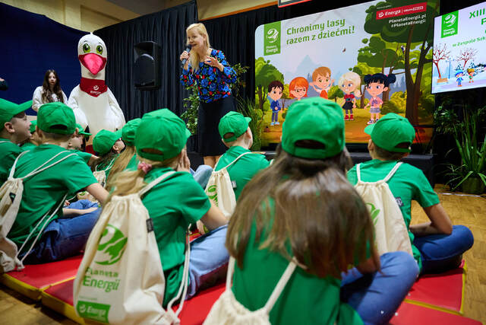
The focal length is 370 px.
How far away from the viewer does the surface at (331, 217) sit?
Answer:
around 3.2 ft
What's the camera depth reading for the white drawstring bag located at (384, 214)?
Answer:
around 4.9 ft
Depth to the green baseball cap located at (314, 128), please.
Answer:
around 3.4 ft
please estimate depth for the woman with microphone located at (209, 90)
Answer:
around 10.7 ft
